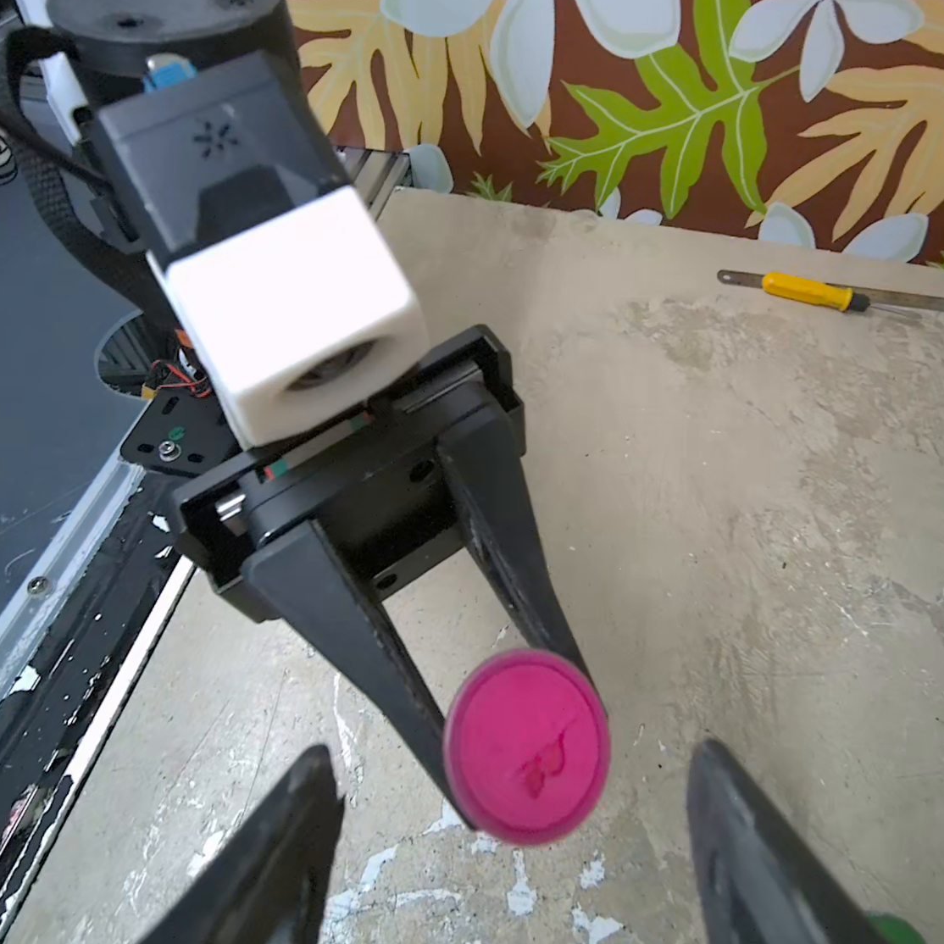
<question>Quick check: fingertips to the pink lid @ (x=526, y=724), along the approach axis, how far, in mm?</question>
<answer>About 16 mm along the axis.</answer>
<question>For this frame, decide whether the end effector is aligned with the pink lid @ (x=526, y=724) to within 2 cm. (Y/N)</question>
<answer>Y</answer>
